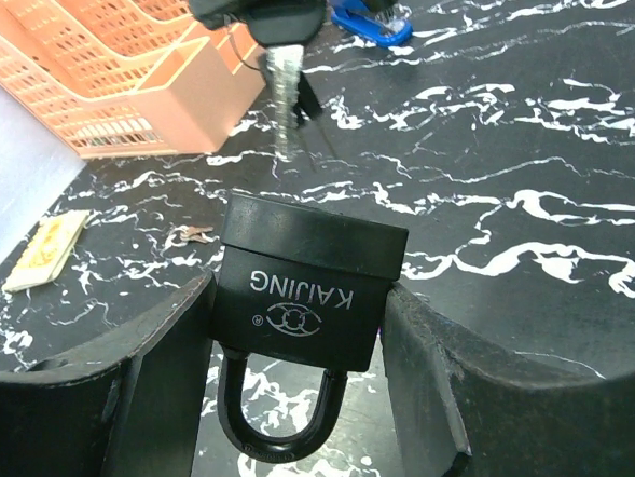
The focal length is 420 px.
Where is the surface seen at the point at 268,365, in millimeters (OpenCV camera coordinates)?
(-31, 80, 266)

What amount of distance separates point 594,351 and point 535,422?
203mm

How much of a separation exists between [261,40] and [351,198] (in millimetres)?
204

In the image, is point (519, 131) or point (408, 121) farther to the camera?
point (408, 121)

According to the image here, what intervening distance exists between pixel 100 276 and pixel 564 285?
0.393m

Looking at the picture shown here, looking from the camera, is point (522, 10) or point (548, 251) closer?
point (548, 251)

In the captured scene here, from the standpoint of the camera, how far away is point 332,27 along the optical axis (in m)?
0.536

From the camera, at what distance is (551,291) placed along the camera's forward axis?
22.1cm

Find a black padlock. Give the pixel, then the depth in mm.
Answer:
(311,281), 122 mm

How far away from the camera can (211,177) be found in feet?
1.430

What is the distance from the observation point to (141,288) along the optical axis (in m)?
0.371

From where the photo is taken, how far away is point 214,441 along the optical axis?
2.80 inches

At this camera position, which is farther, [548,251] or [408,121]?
[408,121]

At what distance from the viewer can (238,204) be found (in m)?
0.123

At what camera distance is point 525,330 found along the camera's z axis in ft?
0.705

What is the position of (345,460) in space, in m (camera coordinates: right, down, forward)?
(0.014, 0.111, 0.212)

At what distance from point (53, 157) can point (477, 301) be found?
62.4cm

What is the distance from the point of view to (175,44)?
0.473m
